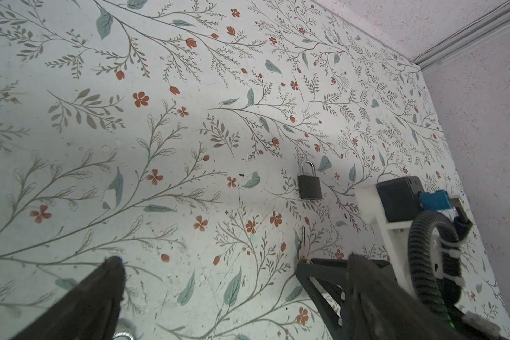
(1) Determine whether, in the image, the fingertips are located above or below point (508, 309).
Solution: above
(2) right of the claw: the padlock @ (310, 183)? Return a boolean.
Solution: true
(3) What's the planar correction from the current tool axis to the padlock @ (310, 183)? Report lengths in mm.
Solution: right by 96, down by 99
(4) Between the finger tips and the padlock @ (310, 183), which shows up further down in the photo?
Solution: the finger tips
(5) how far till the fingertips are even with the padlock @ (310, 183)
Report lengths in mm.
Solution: 183
